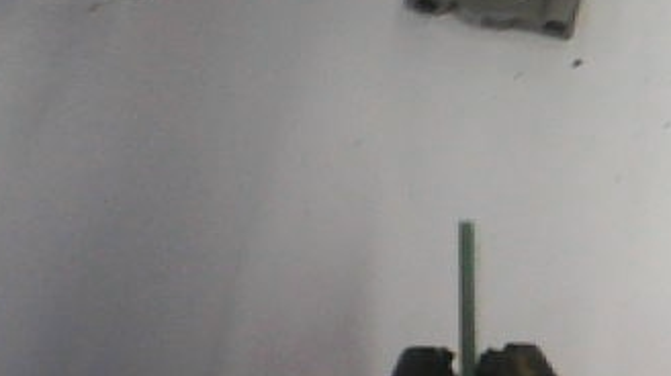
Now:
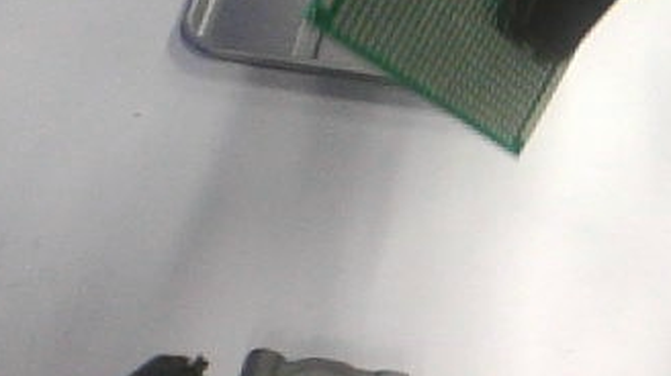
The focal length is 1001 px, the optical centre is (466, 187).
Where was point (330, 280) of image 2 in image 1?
out of view
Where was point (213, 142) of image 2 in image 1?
out of view
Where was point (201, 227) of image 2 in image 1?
out of view
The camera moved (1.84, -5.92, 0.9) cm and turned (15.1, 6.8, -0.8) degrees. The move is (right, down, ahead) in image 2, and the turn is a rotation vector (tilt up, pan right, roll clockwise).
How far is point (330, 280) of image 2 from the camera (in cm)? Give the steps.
Match in image 1: out of view, so can't triangulate
Estimated depth ~ 35.9 cm
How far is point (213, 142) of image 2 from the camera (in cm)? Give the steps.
Match in image 1: out of view, so can't triangulate
Estimated depth ~ 39.1 cm
